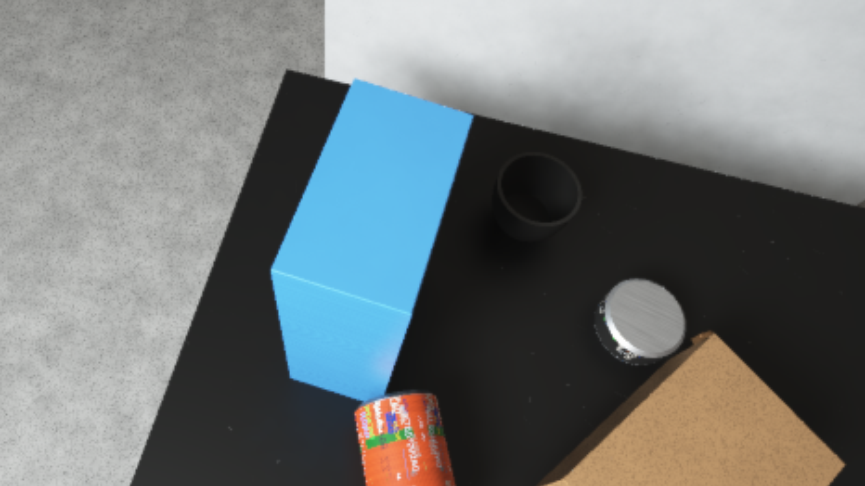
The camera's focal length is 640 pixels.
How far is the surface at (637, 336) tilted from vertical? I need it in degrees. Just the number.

89

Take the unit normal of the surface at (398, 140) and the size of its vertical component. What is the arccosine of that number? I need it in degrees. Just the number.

0

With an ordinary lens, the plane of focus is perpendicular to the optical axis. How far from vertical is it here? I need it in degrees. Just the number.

62

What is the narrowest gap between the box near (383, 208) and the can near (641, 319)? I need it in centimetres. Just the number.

18.6

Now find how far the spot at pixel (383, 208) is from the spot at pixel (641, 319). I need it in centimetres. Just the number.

35.0

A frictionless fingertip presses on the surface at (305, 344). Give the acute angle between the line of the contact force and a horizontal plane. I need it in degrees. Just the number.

0

